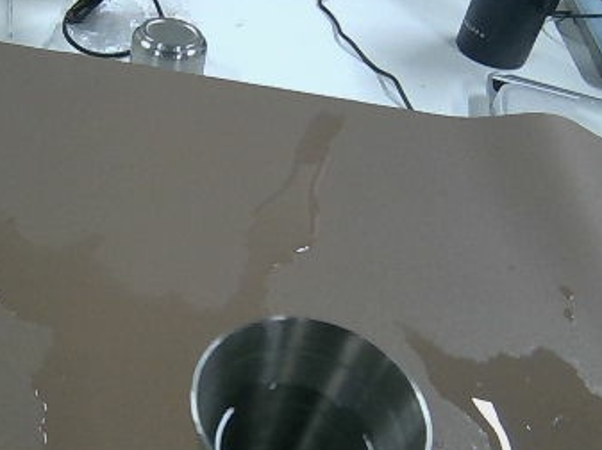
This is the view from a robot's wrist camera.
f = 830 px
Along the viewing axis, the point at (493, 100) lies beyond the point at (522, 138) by 0.21 m.
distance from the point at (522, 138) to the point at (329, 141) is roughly 0.12 m
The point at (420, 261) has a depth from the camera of 0.39 m.
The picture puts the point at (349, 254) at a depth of 0.39 m.
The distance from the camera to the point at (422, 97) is 0.75 m.
